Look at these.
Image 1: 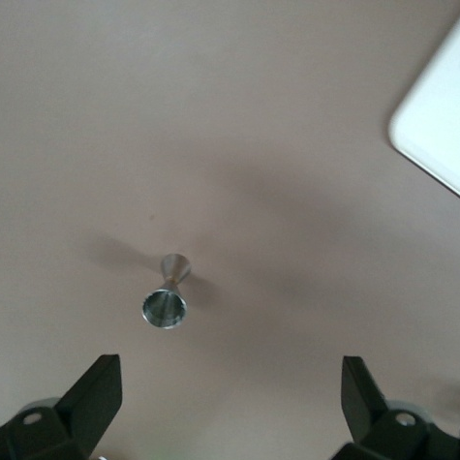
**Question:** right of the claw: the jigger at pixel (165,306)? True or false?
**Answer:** false

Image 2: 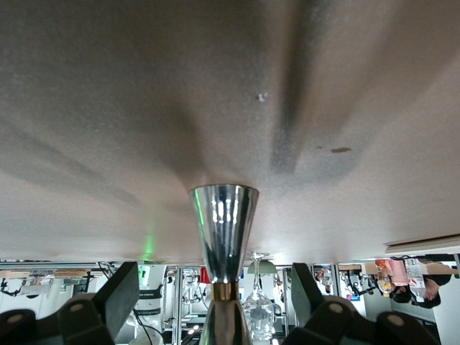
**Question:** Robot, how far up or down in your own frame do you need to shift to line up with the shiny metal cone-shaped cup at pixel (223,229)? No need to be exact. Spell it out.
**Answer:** up: four centimetres

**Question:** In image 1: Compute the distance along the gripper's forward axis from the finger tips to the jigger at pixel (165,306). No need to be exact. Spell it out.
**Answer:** twenty-five centimetres

